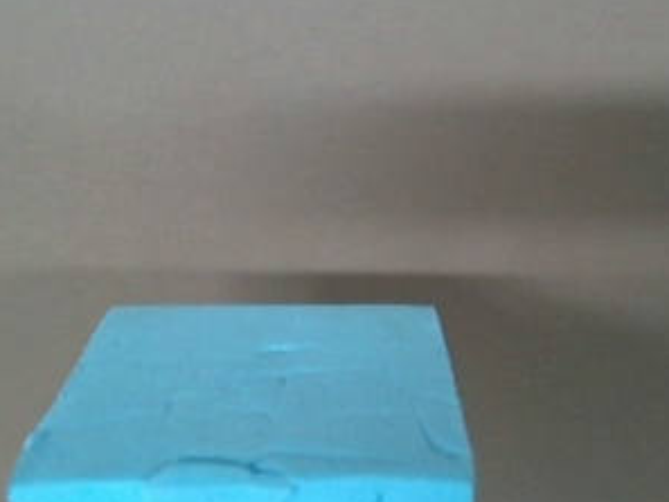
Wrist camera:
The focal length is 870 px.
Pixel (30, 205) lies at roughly 236 millimeters from the camera.
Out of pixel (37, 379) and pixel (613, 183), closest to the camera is pixel (613, 183).
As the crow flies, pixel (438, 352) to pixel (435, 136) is 80 millimeters.
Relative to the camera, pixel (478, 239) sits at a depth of 220 millimeters.
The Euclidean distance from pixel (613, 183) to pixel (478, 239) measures 35 millimeters.
